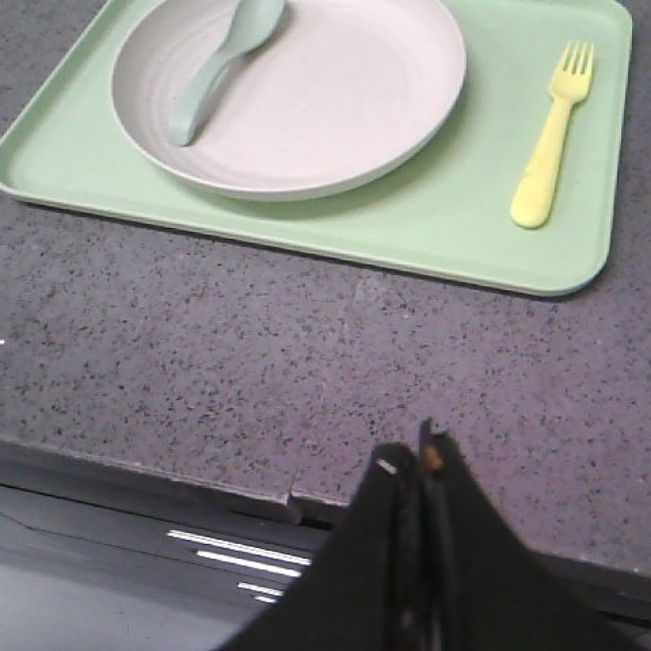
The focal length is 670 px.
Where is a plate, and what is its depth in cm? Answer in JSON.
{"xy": [356, 82], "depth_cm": 45.3}
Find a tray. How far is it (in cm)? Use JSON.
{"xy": [433, 217], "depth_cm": 39.0}
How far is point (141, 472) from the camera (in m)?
0.318
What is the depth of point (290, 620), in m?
0.065
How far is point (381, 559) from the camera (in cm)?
7.7
